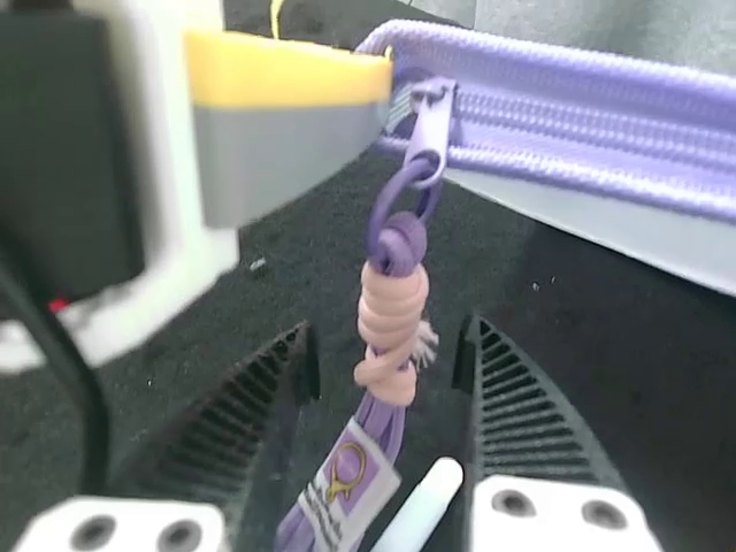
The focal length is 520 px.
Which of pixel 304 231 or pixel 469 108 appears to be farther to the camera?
pixel 304 231

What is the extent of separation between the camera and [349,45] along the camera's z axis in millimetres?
493

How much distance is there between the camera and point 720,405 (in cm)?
21.4

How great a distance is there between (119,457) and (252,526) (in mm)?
143

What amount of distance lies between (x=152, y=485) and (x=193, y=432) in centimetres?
1.3

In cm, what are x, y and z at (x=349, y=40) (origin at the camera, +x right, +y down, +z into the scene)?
(-1.1, -22.2, 50.0)

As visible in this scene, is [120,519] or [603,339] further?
[603,339]

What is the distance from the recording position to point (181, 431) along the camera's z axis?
94mm

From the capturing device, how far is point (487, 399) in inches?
3.93

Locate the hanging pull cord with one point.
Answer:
(391, 304)

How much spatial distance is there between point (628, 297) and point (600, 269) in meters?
0.021

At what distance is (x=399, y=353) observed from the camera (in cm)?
12.1

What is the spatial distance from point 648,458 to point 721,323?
8.8 centimetres

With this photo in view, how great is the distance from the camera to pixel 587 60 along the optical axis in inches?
4.23

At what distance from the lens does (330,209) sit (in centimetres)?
30.7

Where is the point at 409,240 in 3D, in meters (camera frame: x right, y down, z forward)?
(0.011, -0.007, 0.112)

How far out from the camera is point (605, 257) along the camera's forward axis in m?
0.275

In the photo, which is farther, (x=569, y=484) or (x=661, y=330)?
(x=661, y=330)
